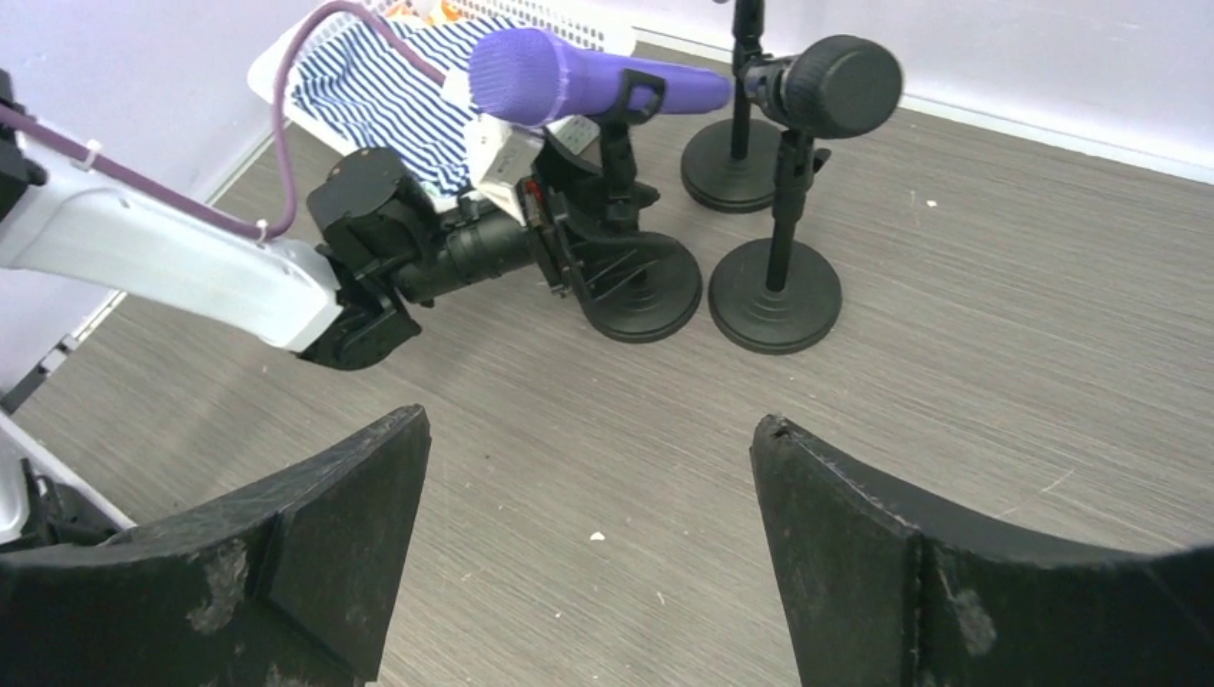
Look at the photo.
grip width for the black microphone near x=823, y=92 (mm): 47
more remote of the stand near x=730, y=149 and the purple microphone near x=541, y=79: stand
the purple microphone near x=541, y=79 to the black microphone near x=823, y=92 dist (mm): 135
